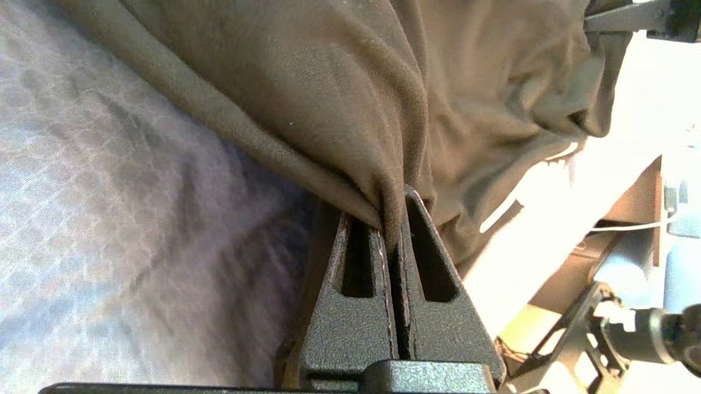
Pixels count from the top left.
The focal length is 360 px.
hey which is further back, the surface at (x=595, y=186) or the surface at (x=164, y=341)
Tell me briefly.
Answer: The surface at (x=595, y=186) is farther.
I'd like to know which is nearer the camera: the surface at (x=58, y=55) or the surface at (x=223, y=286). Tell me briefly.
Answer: It looks like the surface at (x=58, y=55) is nearer.
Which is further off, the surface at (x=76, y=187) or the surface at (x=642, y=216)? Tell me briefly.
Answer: My answer is the surface at (x=642, y=216).
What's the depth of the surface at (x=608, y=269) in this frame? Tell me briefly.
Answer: 113.3 centimetres or so.
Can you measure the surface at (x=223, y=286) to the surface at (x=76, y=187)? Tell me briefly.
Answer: Just about 6.7 centimetres.
